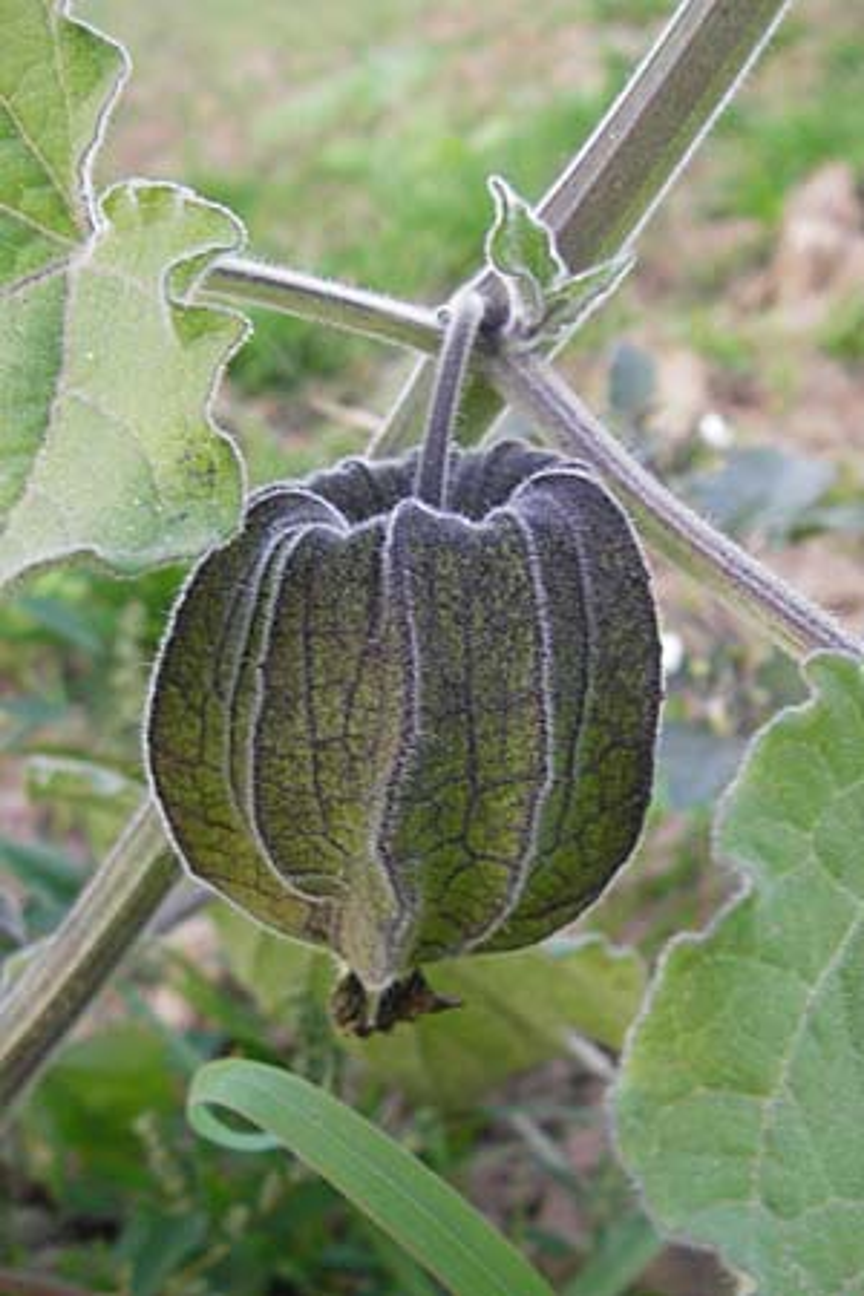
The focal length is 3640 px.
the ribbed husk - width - 3.3 cm
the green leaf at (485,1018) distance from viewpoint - 29.9 cm
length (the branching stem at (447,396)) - 1.3 cm
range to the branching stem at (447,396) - 22.4 cm
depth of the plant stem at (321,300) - 22.3 cm
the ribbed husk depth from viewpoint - 21.3 cm
